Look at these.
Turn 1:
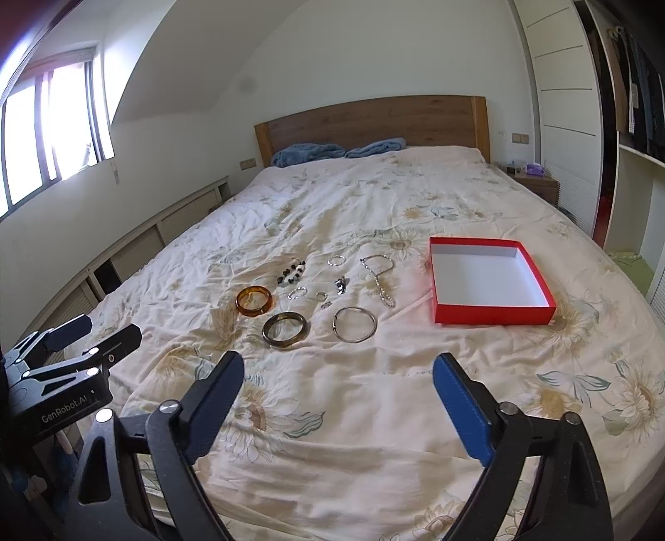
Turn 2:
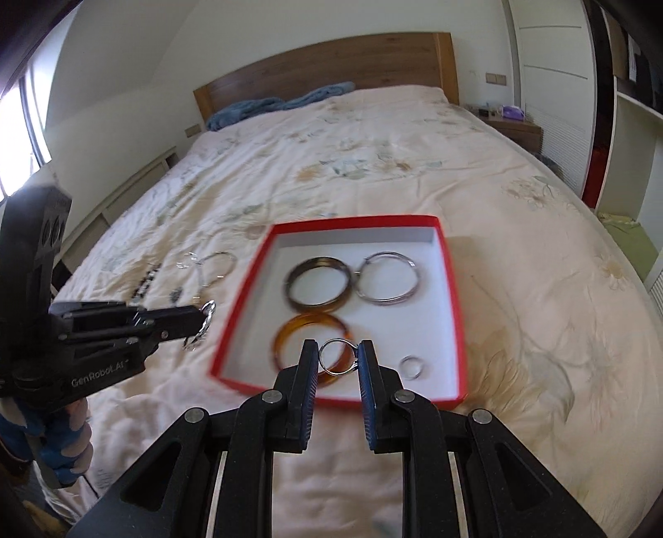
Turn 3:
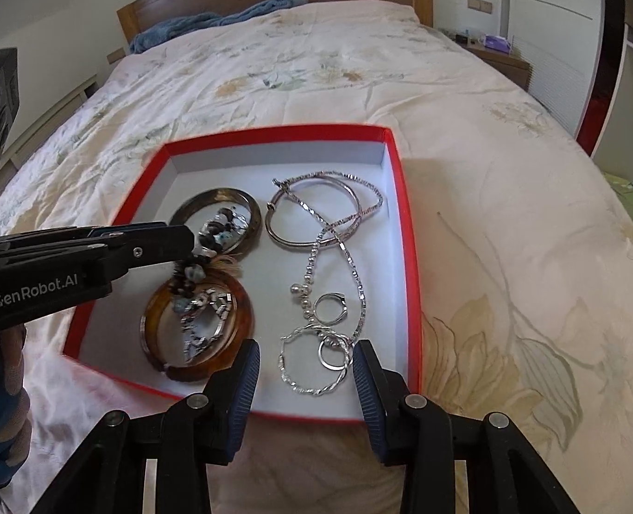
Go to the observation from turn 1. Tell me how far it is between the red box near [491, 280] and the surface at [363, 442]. 36 centimetres.
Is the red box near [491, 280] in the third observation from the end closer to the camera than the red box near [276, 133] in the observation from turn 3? No.
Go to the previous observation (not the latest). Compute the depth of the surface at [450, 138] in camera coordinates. 57 centimetres.
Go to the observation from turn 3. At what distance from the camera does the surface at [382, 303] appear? 16 centimetres.
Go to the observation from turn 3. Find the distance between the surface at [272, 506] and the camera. 10 centimetres.
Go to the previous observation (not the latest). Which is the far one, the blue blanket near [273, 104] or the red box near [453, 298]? The blue blanket.
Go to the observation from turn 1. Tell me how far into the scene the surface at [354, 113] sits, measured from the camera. 163 centimetres.
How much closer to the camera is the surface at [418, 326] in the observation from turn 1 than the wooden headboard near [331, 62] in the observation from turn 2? 82 centimetres.
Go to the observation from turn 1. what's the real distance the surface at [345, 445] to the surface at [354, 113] 202 centimetres.
